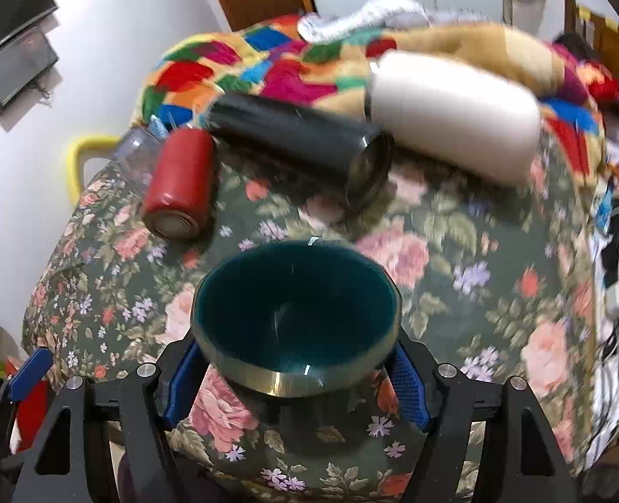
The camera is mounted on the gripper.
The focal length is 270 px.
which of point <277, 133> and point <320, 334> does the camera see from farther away Out of point <277, 133> and point <320, 334>, the one further from the camera is point <277, 133>.
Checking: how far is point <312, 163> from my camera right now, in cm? The distance from the camera to point <312, 163> is 18 centimeters.
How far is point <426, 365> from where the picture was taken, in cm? From the viewpoint of this photo, point <426, 365> is 8 centimeters away.
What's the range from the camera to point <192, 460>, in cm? The distance from the camera to point <192, 460> is 14 centimeters.
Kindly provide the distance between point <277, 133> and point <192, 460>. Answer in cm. As the crow flies, point <277, 133> to point <192, 460> is 26 centimeters.
